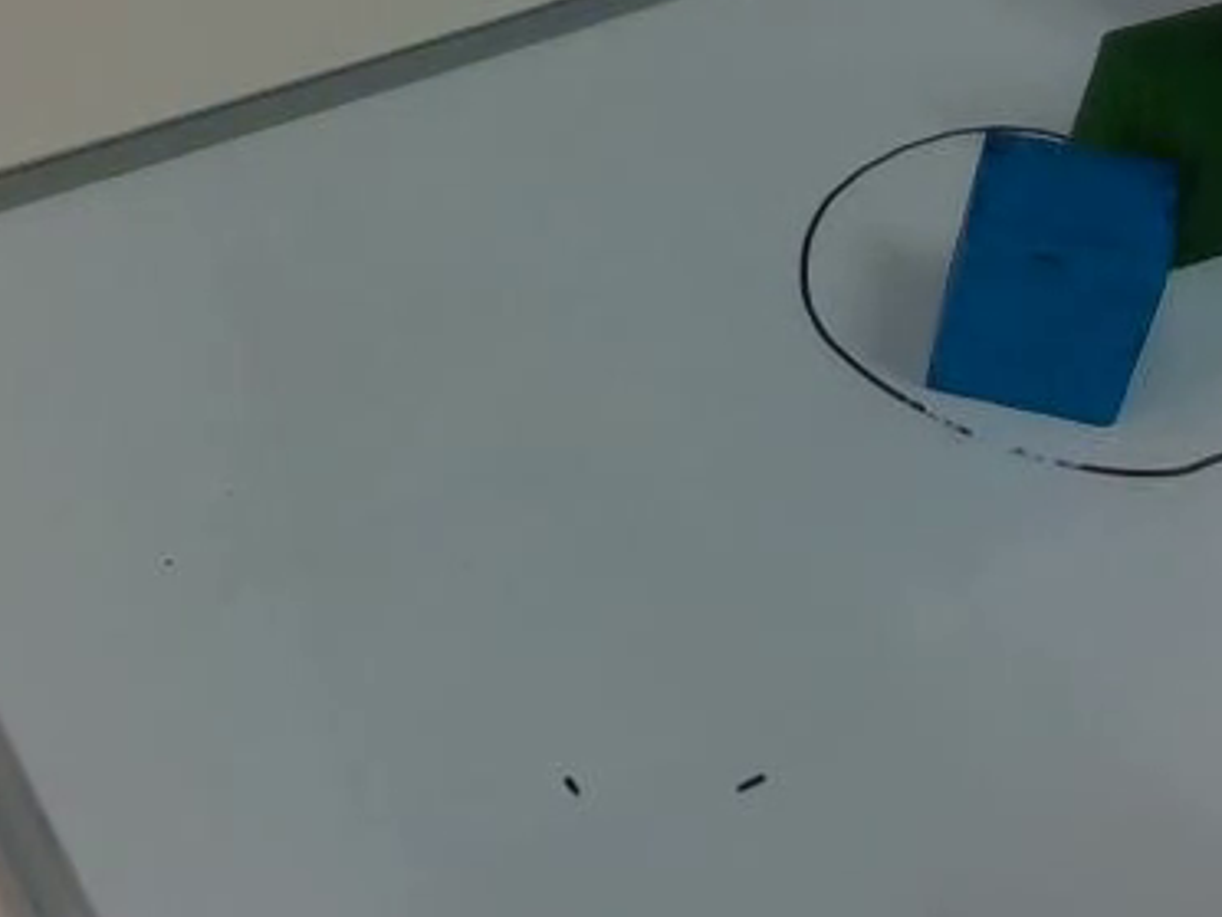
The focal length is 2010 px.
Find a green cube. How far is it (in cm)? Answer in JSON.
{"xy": [1213, 93], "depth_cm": 53.1}
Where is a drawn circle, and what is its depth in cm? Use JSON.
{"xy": [1213, 379], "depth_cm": 54.5}
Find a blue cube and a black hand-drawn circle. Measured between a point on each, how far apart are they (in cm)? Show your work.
Blue cube: pixel (1062, 258), depth ≈ 49.4 cm
Black hand-drawn circle: pixel (895, 389), depth ≈ 53.9 cm
Gap across the image ≈ 4.2 cm
Depth gap = 53.9 - 49.4 = 4.5 cm
Total distance = sqrt(gap across the image^2 + depth gap^2) = sqrt(4.2^2 + 4.5^2) = 6.2 cm
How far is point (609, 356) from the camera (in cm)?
54.3
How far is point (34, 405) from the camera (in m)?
0.524
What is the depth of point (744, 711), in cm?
46.8
